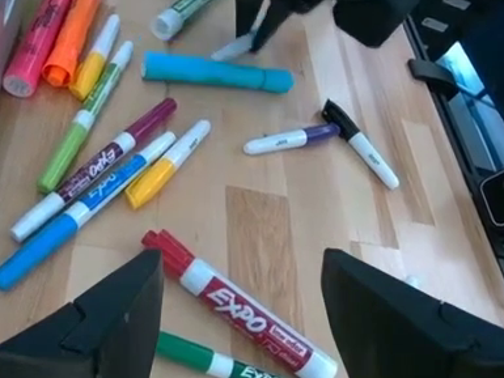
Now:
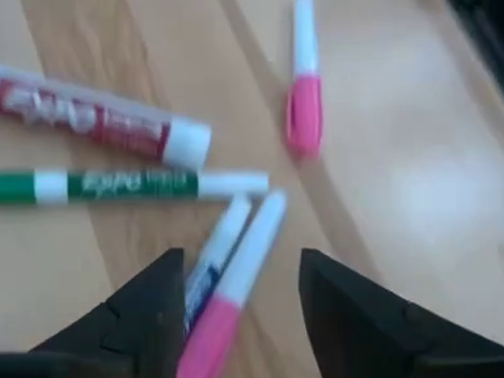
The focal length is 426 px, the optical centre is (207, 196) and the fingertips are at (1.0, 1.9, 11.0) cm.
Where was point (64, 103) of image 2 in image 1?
[248, 310]
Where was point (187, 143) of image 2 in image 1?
[319, 369]
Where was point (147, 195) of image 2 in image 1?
out of view
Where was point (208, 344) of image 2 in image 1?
out of view
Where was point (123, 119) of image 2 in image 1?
[282, 335]
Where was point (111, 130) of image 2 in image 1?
[271, 339]
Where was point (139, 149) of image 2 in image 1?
[283, 359]
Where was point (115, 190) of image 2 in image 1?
out of view
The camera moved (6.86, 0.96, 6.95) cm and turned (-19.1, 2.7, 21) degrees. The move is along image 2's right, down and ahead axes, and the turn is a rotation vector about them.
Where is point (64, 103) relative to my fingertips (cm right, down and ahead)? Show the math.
Same point in image 1: (248, 310)
Lens distortion: small
With the camera's turn undone = (248, 310) rotated by (19.1, -2.7, -21) degrees = (239, 150)
Parallax in x = 239 - 64 = 175 px
Pixels from centre = 239 - 207 = 32 px
Depth = (focal length * move right - pixels from centre * move ahead) / parallax = (426 * 6.86 - 32 * 6.95) / 175 = (2922.36 - 222.4) / 175 = 2699.96 / 175 = 15.4 cm
Right of the camera = (x - centre x) * depth / focal length = (64 - 207) * 15.4 / 426 = -5.2 cm
Down from the camera = (y - centre y) * depth / focal length = (103 - 196) * 15.4 / 426 = -3.4 cm
Offset = (right, down, depth) - fingertips = (-5.2, -3.4, 15.4) - (1.0, 1.9, 11.0) = (-6.2, -5.3, 4.4) cm
Between the fingers? no
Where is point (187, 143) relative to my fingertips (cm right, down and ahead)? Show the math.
Same point in image 1: (319, 369)
Lens distortion: small
With the camera's turn undone = (319, 369) rotated by (19.1, -2.7, -21) degrees = (318, 177)
Parallax in x = 318 - 187 = 131 px
Pixels from centre = 318 - 207 = 111 px
Depth = (focal length * move right - pixels from centre * move ahead) / parallax = (426 * 6.86 - 111 * 6.95) / 131 = (2922.36 - 771.45) / 131 = 2150.91 / 131 = 16.4 cm
Right of the camera = (x - centre x) * depth / focal length = (187 - 207) * 16.4 / 426 = -0.8 cm
Down from the camera = (y - centre y) * depth / focal length = (143 - 196) * 16.4 / 426 = -2.0 cm
Offset = (right, down, depth) - fingertips = (-0.8, -2.0, 16.4) - (1.0, 1.9, 11.0) = (-1.8, -3.9, 5.4) cm
Between the fingers? no
